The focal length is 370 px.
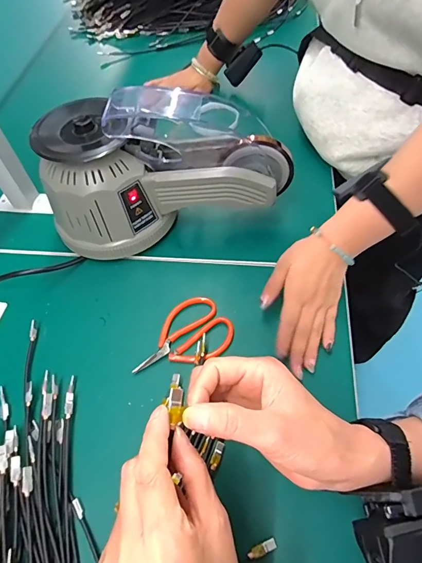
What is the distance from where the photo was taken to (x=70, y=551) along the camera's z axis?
1.018 feet

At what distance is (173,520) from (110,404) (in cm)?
22.3

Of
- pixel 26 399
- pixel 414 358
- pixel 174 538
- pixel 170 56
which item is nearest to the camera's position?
pixel 174 538

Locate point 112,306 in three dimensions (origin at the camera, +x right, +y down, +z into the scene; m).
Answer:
(-0.119, 0.030, 0.446)

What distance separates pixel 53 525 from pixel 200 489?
0.196m

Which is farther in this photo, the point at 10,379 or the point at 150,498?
the point at 10,379

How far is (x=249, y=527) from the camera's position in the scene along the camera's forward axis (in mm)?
312

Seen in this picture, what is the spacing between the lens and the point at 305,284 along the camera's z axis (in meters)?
0.388

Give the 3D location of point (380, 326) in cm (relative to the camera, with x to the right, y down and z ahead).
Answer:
(39.8, 10.4, 86.3)

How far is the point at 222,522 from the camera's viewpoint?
206 millimetres

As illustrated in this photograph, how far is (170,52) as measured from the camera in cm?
78.3

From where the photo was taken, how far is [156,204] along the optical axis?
0.451m

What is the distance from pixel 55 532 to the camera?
317mm

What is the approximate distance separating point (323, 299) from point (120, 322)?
23.2cm

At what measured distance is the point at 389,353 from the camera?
1648 millimetres

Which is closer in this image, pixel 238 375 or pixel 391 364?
pixel 238 375

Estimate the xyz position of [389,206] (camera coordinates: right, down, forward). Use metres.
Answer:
(0.176, -0.074, 0.362)

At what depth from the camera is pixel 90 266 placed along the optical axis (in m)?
0.479

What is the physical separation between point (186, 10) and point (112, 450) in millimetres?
912

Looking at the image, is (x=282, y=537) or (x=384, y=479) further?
(x=282, y=537)

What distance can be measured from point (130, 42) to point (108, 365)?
0.780m

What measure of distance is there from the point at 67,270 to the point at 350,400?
36.7cm

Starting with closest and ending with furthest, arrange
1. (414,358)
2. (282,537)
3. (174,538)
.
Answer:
(174,538) → (282,537) → (414,358)
